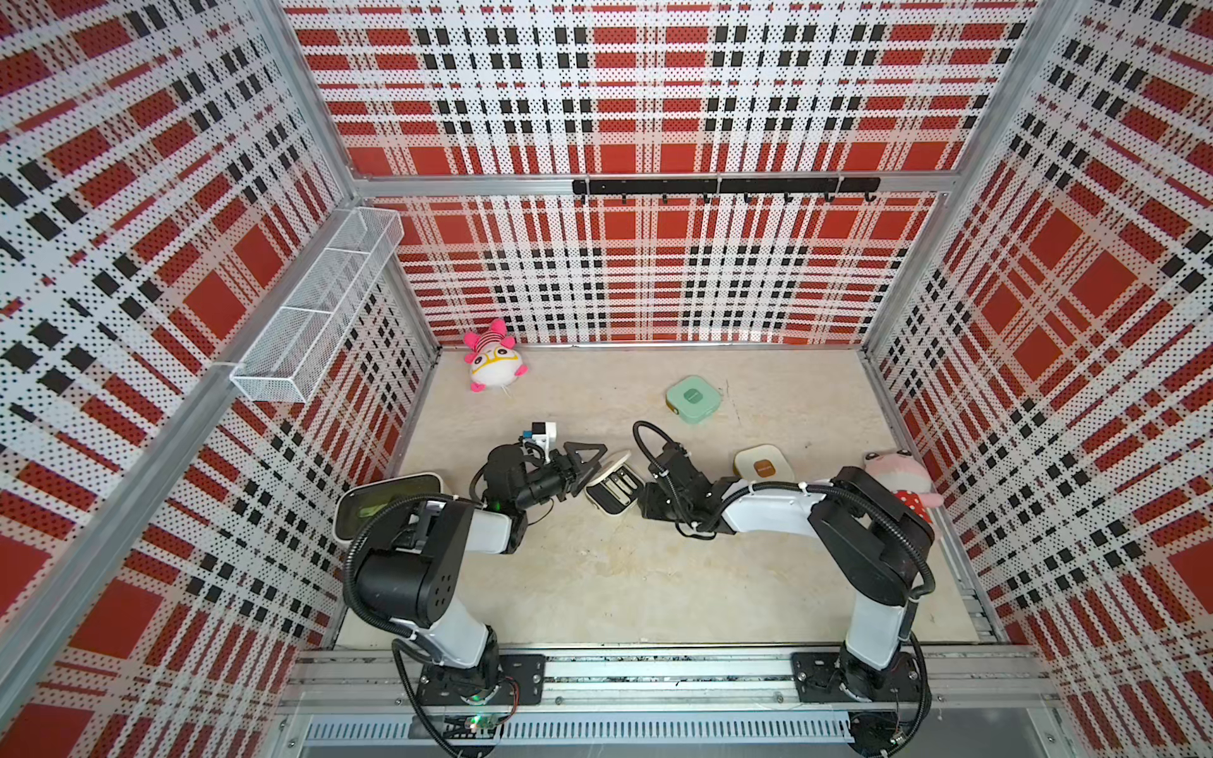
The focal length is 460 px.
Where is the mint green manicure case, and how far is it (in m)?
(694, 399), 1.091 m
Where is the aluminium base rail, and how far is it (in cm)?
(637, 698), 74.3 cm
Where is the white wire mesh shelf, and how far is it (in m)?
(288, 362), 0.696 m
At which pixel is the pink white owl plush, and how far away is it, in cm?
(494, 361), 110.2 cm
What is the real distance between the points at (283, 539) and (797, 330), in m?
1.197
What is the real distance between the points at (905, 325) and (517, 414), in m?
0.968
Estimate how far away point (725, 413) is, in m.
1.101
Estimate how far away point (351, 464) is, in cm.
93.1
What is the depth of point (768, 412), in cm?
110.1
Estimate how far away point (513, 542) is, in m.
0.721
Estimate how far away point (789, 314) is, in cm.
122.4
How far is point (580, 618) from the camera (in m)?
0.820
